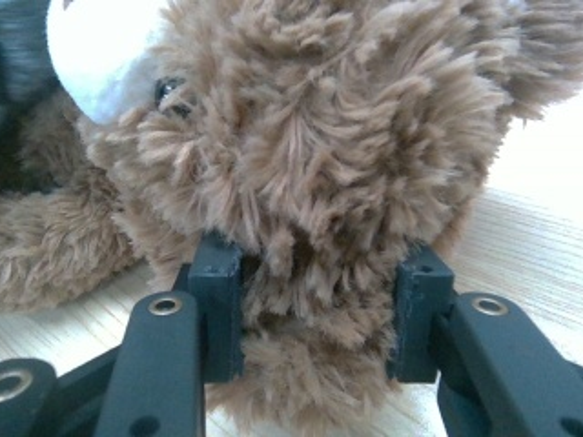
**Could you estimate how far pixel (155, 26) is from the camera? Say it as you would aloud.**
eight centimetres

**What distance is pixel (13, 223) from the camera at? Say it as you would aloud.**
sixteen centimetres

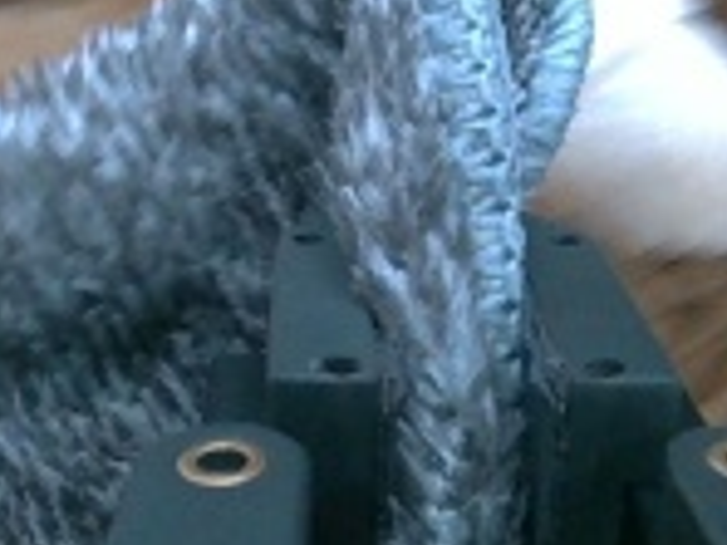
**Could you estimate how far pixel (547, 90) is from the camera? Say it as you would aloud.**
twelve centimetres

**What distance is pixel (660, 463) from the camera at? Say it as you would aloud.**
eight centimetres

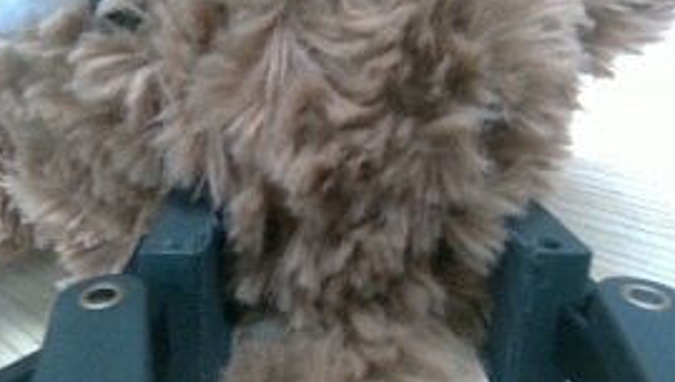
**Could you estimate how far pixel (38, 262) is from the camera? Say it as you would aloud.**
eighteen centimetres

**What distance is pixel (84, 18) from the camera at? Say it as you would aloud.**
eight centimetres

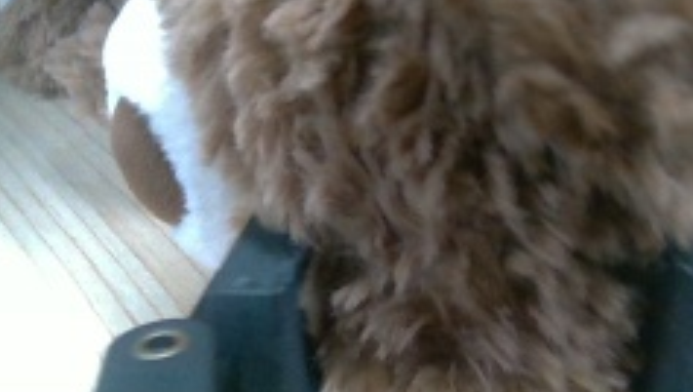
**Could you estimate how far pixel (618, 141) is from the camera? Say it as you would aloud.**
seven centimetres

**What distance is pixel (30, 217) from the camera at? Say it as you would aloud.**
nineteen centimetres

